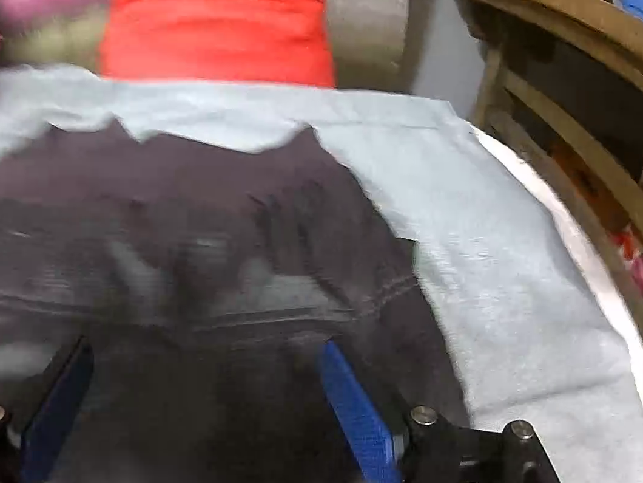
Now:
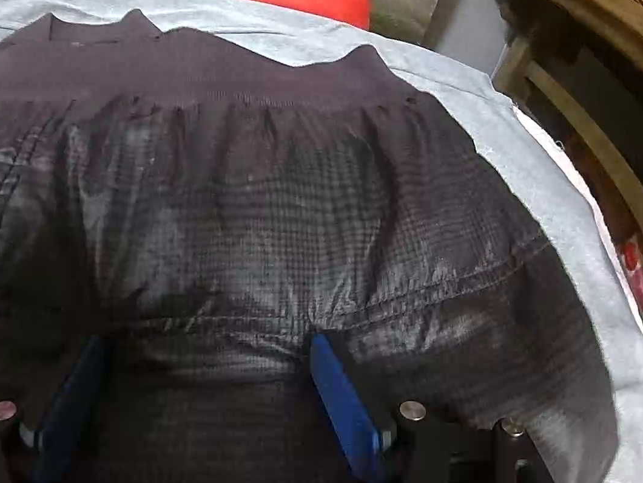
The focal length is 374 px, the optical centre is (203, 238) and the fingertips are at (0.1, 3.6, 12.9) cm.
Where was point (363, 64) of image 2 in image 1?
[301, 144]
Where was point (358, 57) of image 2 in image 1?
[298, 139]
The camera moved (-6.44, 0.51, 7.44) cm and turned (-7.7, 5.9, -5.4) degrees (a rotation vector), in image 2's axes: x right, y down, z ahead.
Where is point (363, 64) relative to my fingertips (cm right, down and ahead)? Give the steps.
In image 1: (301, 144)
Lens distortion: too large to triangulate
Depth ~ 22.2 cm
Right of the camera ~ 11.1 cm
Down from the camera ~ -12.1 cm
Offset = (right, down, depth) - fingertips = (11.1, -12.1, 22.2) - (0.1, 3.6, 12.9) = (11.0, -15.7, 9.3) cm
Is that point where the fingertips would close? no
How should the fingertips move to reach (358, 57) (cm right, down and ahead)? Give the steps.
In image 1: (298, 139)
Lens distortion: too large to triangulate
Depth ~ 22.9 cm
Right of the camera ~ 11.1 cm
Down from the camera ~ -13.0 cm
Offset = (right, down, depth) - fingertips = (11.1, -13.0, 22.9) - (0.1, 3.6, 12.9) = (11.0, -16.6, 10.0) cm
Is that point where the fingertips would close? no
